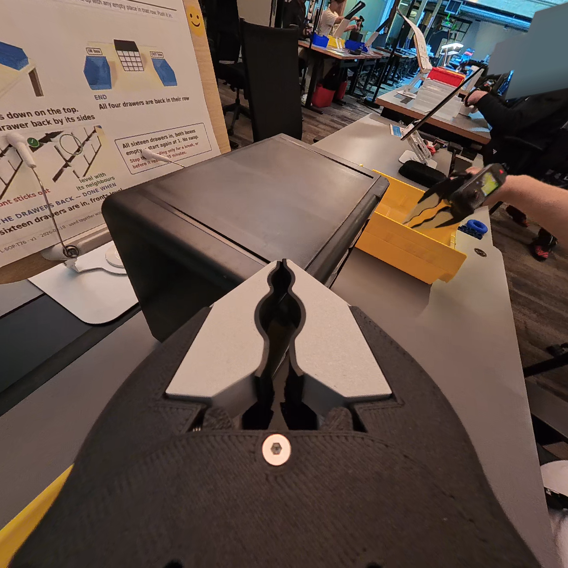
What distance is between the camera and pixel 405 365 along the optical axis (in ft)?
0.237

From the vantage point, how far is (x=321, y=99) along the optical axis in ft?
13.011

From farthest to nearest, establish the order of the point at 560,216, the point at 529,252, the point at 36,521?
1. the point at 529,252
2. the point at 560,216
3. the point at 36,521

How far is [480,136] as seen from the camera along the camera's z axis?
1.449 meters

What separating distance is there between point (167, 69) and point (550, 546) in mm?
685

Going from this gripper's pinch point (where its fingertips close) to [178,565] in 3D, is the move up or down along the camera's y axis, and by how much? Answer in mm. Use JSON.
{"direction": "down", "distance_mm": 59}

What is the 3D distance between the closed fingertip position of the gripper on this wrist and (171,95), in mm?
274

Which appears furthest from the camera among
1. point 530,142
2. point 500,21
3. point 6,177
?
point 500,21

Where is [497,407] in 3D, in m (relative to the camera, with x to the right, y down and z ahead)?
(0.327, 0.189, 0.365)

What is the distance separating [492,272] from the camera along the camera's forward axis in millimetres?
608

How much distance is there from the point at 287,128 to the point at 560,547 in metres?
1.323

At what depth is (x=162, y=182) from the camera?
7.50 inches

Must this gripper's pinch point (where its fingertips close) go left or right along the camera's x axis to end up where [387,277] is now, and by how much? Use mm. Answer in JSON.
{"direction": "right", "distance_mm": 221}

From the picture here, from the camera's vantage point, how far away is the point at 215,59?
2049 mm

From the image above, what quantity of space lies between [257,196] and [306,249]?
0.236 ft

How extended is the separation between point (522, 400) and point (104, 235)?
0.627 metres

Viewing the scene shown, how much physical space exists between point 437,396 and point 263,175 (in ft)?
0.733

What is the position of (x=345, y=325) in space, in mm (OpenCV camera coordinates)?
(23, 15, 87)

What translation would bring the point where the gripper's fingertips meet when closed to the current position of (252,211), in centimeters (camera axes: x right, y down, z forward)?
(-2.4, -4.3, 3.6)

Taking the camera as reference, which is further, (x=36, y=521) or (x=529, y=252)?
(x=529, y=252)

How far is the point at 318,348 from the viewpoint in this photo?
0.256 feet

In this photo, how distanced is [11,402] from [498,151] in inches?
96.05

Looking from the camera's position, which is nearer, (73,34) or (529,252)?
(73,34)

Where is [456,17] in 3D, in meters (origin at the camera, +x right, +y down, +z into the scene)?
(3.367, -5.225, 4.664)

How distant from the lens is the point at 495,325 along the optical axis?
48.1cm

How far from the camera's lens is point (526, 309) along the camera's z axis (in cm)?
170.9

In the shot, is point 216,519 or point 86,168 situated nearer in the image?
point 216,519
